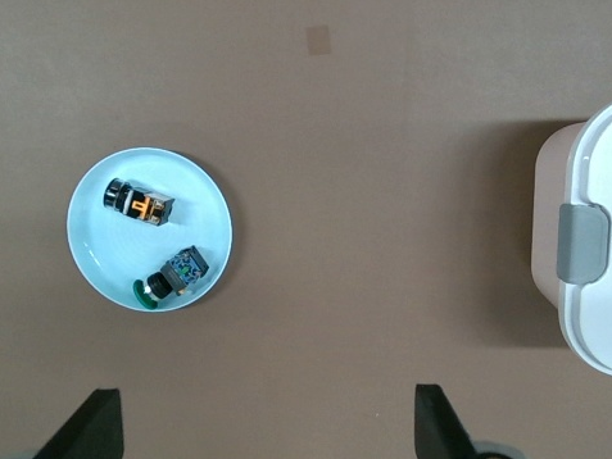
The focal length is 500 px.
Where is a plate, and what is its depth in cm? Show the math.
Pixel: (94, 248)
Opposite edges: (89, 169), (210, 290)
Apparent size = √((210 − 89)² + (290 − 169)²) = 171 px
True size ≈ 18.8 cm
Distance = focal length × true size / apparent size = 500 × 18.8 / 171 = 55.0 cm
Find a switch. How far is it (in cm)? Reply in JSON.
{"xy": [140, 203], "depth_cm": 52.7}
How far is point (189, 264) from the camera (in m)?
0.552
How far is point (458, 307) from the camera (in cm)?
56.8
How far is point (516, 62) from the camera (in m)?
0.527
